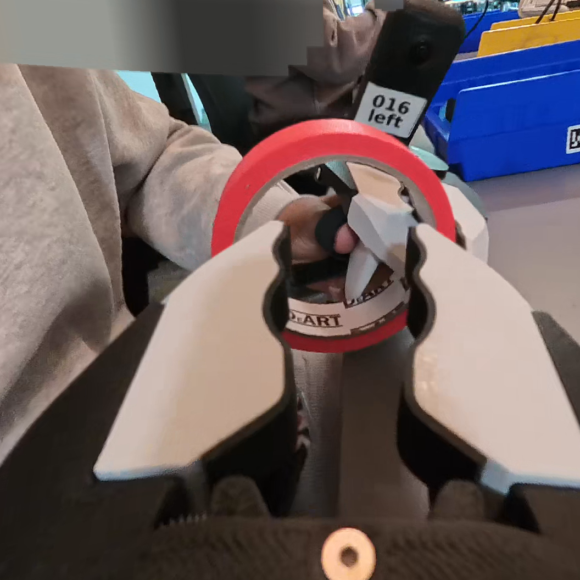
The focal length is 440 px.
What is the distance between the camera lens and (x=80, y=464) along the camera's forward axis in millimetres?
71

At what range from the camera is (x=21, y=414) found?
9.70 inches

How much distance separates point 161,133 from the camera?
420 mm

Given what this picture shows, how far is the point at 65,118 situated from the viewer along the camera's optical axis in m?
0.313

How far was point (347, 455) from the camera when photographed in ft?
0.735

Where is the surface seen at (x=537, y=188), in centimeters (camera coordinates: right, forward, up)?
(25.8, 41.4, 10.6)

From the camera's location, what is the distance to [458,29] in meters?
0.219

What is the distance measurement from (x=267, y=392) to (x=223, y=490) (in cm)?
1.7

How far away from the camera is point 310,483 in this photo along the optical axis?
0.219 metres

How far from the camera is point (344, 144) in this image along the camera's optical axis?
0.489ft

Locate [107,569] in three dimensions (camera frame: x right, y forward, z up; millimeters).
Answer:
(-19, 55, -30)

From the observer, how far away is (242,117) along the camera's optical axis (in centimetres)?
111.7

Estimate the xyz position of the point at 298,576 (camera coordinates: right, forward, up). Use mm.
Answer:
(2, 52, -31)
